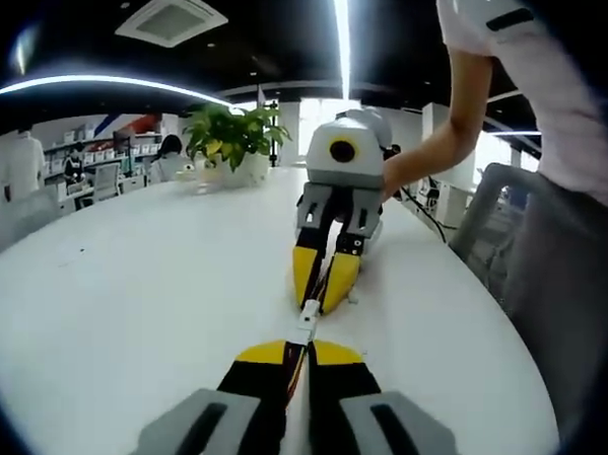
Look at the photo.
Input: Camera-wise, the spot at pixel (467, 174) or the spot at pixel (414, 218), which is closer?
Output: the spot at pixel (414, 218)
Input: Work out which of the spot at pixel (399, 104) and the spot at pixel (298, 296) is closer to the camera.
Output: the spot at pixel (298, 296)
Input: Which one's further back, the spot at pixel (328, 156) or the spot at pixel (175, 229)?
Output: the spot at pixel (175, 229)
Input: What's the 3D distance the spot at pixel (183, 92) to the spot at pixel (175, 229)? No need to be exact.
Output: around 511 cm
